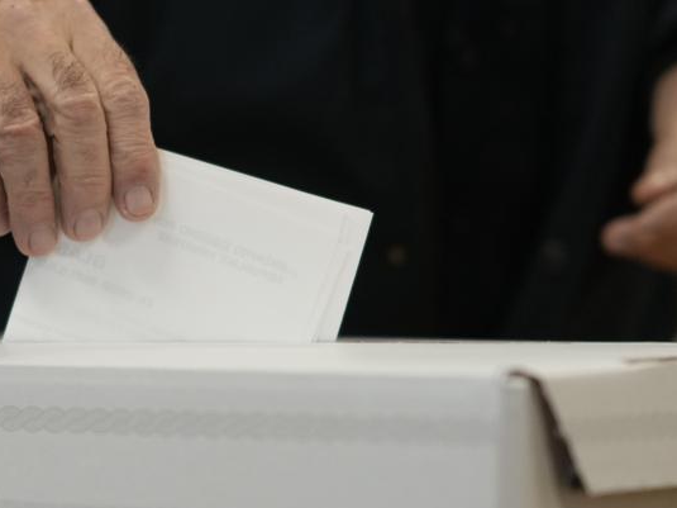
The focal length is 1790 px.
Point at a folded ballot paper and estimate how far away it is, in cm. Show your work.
Location: (200, 269)
Edges: (15, 302), (365, 241)
Size in the image = √((365 - 15)² + (302 - 241)²) = 355 px
Physical size ≈ 14.5 cm
Distance from the camera = focal length × physical size / size in the image = 1790 × 14.5 / 355 = 73.1 cm
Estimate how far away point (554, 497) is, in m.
0.583
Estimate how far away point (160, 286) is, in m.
0.732
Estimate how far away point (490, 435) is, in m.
0.575
